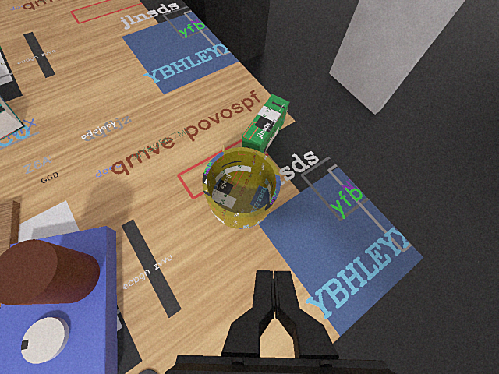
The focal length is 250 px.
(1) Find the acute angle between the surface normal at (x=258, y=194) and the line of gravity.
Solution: 0°.
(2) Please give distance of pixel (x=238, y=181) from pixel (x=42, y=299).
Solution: 0.205 m.
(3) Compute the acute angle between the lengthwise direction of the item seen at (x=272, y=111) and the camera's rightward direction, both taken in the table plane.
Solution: 60°.
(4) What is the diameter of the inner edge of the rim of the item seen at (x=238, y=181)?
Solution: 0.072 m.
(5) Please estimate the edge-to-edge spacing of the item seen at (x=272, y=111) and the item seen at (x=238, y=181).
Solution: 0.013 m.
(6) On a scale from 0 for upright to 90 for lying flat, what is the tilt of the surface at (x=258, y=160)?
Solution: 2°.
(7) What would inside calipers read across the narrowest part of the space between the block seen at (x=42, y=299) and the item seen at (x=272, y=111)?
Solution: 0.174 m.
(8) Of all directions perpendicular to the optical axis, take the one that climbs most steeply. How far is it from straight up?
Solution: 65°.
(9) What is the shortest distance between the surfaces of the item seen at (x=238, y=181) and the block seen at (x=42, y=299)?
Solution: 0.106 m.
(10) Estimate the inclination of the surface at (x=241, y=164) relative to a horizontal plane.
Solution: 87°.
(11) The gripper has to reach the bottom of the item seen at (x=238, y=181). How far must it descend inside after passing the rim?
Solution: 0.042 m.
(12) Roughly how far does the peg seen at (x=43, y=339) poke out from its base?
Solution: 0.007 m.
